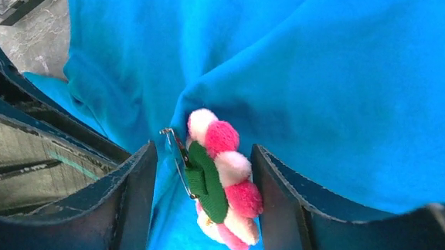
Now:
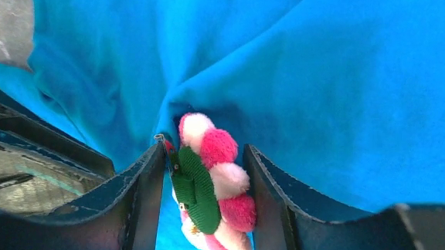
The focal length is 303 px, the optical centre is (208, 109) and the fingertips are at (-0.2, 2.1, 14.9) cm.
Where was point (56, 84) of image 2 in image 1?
[86, 89]
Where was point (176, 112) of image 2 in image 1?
[190, 109]
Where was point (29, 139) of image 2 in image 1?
[59, 129]
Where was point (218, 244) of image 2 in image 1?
[228, 232]
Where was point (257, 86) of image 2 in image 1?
[265, 83]
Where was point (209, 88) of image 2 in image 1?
[221, 86]
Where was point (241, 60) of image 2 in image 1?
[249, 59]
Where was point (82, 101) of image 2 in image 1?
[108, 104]
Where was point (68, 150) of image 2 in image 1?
[92, 141]
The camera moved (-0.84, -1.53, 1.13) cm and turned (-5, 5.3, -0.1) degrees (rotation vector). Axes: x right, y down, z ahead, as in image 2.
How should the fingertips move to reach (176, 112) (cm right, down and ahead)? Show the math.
Same point in image 1: (190, 109)
Lens distortion: small
Without the rotation = (190, 109) rotated by (5, -5.3, 0.1) degrees = (162, 82)
Parallax in y = 82 - 112 = -30 px
Pixels from centre = 82 - 109 = -27 px
Depth = (focal length * move down - pixels from centre * move ahead) / parallax = (303 * (-1.53) - (-27) * 1.13) / (-30) = (-463.59 - (-30.51)) / (-30) = -433.08 / (-30) = 14.4 cm
Right of the camera = (x - centre x) * depth / focal length = (176 - 208) * 14.4 / 303 = -1.5 cm
Down from the camera = (y - centre y) * depth / focal length = (112 - 109) * 14.4 / 303 = 0.1 cm
Offset = (right, down, depth) - fingertips = (-1.5, 0.1, 14.4) - (-0.2, 2.1, 14.9) = (-1.3, -2.0, -0.5) cm
Between the fingers? maybe
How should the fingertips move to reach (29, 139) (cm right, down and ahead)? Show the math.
Same point in image 1: (59, 129)
Lens distortion: small
Without the rotation = (59, 129) rotated by (5, -5.3, 0.1) degrees = (23, 103)
Parallax in y = 103 - 139 = -36 px
Pixels from centre = 103 - 109 = -6 px
Depth = (focal length * move down - pixels from centre * move ahead) / parallax = (303 * (-1.53) - (-6) * 1.13) / (-36) = (-463.59 - (-6.78)) / (-36) = -456.81 / (-36) = 12.7 cm
Right of the camera = (x - centre x) * depth / focal length = (29 - 208) * 12.7 / 303 = -7.5 cm
Down from the camera = (y - centre y) * depth / focal length = (139 - 109) * 12.7 / 303 = 1.3 cm
Offset = (right, down, depth) - fingertips = (-7.5, 1.3, 12.7) - (-0.2, 2.1, 14.9) = (-7.3, -0.8, -2.2) cm
Between the fingers? no
